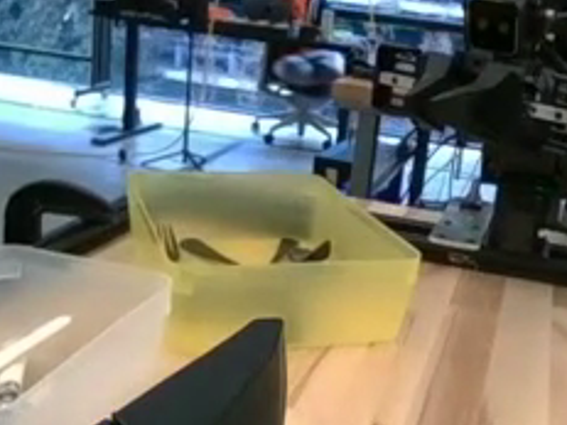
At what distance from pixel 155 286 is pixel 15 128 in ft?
13.820

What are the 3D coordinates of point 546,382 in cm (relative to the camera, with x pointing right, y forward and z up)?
(18.3, 53.5, -11.8)

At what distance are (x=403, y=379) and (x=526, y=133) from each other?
0.199 meters

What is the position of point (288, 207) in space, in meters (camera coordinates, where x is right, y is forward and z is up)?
(0.007, 0.790, 0.005)

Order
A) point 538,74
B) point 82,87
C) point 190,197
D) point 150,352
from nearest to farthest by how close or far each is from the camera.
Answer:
point 150,352
point 538,74
point 190,197
point 82,87

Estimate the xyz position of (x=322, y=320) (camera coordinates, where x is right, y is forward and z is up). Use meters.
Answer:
(0.029, 0.560, -0.076)

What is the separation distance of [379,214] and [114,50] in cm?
441.7

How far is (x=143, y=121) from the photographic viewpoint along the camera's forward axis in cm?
476.3

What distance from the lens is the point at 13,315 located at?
518 mm

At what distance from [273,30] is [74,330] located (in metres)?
3.672

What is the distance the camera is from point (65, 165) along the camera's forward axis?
3917 mm

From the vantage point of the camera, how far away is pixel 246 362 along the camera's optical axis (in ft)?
0.298

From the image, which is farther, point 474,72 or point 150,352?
point 474,72

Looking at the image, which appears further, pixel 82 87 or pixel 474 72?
pixel 82 87

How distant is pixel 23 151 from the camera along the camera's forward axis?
13.570 ft

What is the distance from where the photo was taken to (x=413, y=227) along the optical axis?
825mm

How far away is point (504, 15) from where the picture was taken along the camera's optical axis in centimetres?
57.5

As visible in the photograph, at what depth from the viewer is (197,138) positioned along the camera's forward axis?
14.978ft

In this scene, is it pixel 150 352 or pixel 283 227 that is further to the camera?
pixel 283 227

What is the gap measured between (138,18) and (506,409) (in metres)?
3.946

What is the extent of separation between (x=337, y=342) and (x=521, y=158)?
0.269 meters

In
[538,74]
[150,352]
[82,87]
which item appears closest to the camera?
[150,352]

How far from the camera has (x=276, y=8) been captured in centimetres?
412.3
